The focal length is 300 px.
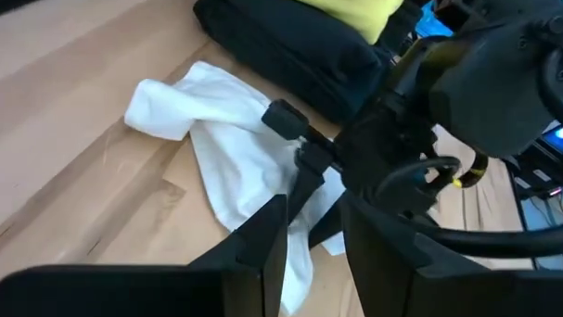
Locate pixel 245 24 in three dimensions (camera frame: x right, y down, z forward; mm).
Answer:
(-42, -156, 350)

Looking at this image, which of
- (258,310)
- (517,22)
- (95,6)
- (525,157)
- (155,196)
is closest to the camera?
(258,310)

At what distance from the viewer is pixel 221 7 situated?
1.165 feet

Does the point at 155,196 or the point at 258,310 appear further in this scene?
the point at 155,196

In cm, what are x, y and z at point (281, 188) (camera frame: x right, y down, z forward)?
(0.0, 2.6, 25.7)

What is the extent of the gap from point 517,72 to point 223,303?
164 millimetres

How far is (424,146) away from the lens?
8.15 inches

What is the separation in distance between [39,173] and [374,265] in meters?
0.249

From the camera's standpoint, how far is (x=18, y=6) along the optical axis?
0.937 feet

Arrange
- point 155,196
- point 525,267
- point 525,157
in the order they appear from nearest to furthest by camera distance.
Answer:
point 155,196, point 525,267, point 525,157

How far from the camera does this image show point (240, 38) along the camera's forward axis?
0.364m

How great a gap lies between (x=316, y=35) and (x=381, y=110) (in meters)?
0.162

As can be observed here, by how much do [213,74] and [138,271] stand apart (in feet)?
0.962

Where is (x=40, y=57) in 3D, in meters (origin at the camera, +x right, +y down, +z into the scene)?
(-0.218, -0.092, 0.269)

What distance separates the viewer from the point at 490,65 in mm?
139

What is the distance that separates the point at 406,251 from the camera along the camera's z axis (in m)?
0.065

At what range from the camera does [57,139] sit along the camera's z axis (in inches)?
9.36

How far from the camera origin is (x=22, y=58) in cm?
26.0

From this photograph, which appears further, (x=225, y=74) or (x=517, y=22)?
(x=225, y=74)

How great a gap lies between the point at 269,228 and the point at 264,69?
1.071ft

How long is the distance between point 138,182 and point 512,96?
0.257m

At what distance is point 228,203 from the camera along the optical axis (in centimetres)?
25.7

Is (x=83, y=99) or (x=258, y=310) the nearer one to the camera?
(x=258, y=310)
